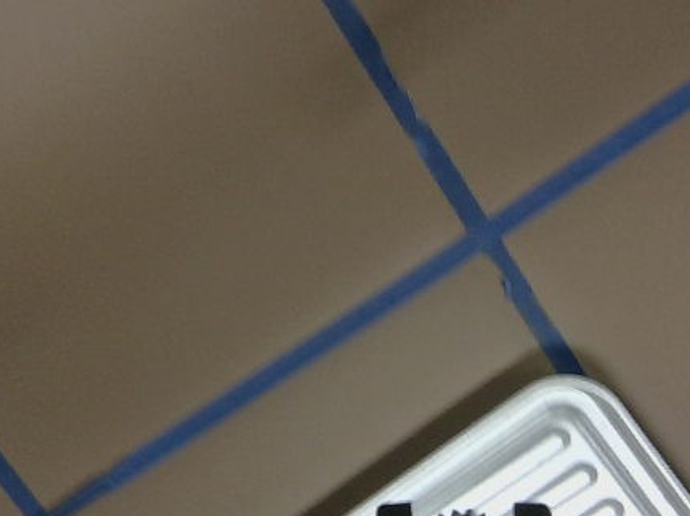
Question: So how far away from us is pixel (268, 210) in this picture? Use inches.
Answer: 12.4 inches

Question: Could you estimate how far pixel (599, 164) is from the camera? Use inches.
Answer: 11.6 inches

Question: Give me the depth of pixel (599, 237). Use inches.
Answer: 11.7 inches

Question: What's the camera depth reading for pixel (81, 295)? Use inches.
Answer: 13.0 inches

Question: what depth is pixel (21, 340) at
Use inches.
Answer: 13.3 inches

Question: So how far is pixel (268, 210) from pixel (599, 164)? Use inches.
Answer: 5.4 inches

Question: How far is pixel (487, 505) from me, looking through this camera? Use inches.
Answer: 12.5 inches

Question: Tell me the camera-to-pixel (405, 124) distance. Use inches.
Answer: 11.9 inches

